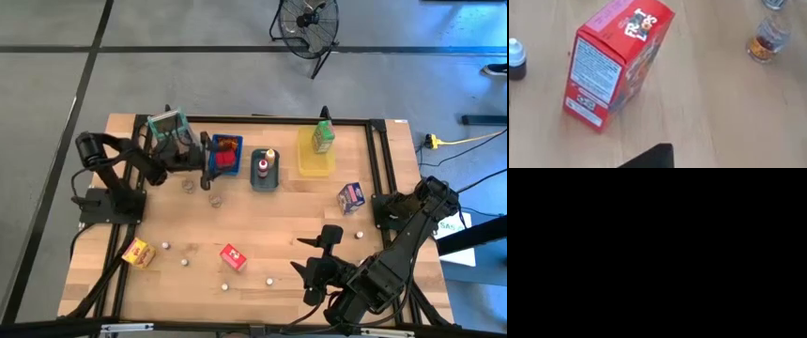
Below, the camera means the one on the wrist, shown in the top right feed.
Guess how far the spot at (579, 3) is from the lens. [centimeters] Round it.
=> 45
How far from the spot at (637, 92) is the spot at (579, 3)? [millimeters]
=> 128
